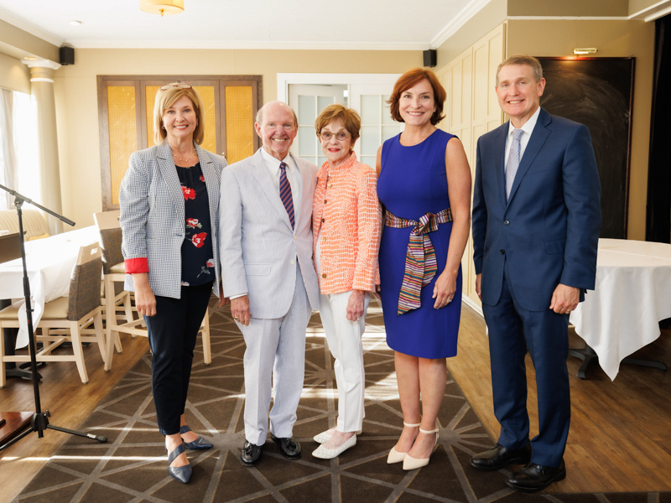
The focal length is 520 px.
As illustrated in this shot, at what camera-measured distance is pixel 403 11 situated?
555 cm

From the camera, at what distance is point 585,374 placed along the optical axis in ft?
11.3

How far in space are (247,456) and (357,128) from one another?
153cm

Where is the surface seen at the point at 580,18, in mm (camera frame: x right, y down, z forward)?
(2098, -1991, 4438)

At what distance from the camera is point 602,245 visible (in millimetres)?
3889

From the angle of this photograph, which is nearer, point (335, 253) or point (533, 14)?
point (335, 253)

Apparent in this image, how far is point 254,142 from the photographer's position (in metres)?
7.09

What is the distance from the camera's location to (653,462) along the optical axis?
92.2 inches

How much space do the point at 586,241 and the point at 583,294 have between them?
248mm

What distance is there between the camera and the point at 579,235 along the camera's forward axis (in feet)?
6.31

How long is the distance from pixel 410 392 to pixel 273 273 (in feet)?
2.65

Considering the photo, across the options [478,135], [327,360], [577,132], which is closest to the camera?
[577,132]

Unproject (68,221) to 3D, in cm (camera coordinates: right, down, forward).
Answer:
(-120, -13, 233)

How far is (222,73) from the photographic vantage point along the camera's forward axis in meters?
6.93

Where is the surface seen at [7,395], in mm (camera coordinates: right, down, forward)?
(-2019, 884, 3189)

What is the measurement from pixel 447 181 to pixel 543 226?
41 cm

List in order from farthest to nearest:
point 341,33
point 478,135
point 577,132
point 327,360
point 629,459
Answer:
point 341,33, point 478,135, point 327,360, point 629,459, point 577,132

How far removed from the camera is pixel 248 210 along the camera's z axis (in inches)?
84.6

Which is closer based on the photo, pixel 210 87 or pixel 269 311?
pixel 269 311

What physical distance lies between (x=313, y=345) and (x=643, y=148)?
3443 millimetres

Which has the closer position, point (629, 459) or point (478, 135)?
point (629, 459)

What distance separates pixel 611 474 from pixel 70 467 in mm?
2389

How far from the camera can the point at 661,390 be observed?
3182 mm
